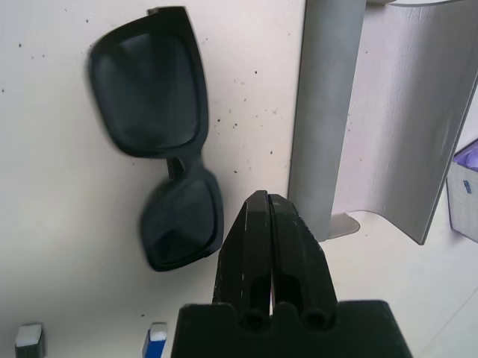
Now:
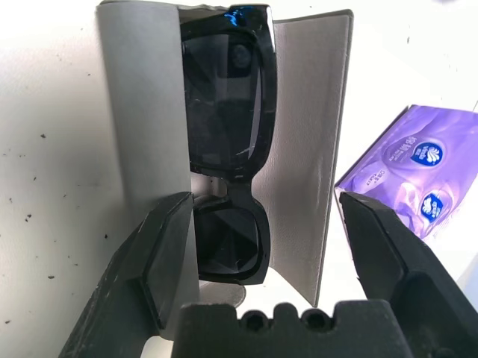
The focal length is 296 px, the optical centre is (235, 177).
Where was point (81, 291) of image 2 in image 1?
[248, 189]
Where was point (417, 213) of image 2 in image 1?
out of view
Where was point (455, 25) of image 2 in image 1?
out of view
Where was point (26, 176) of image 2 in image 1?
[241, 97]
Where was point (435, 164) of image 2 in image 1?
out of view
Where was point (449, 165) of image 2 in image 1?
out of view
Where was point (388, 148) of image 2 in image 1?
out of view
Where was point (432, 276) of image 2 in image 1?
on the gripper
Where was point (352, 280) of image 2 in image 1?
[448, 265]
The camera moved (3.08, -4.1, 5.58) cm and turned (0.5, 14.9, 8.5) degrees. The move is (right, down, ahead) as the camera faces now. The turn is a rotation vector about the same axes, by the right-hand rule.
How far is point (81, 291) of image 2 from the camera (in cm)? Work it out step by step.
Match in image 1: (248, 189)
Lens distortion: small
Without the rotation = (248, 189) rotated by (-0.5, -14.9, -8.5) degrees = (172, 196)
Shift in y = 196 - 291 = -95 px
Pixels from centre = 196 - 177 = 19 px
Depth = (focal length * move down - pixels from centre * move ahead) / shift = (296 * (-4.1) - 19 * 5.58) / (-95) = (-1213.6 - 106.02) / (-95) = -1319.62 / (-95) = 13.9 cm
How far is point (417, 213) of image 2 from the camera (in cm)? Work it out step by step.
Match in image 1: out of view, so can't triangulate
Estimated depth ~ 20.4 cm
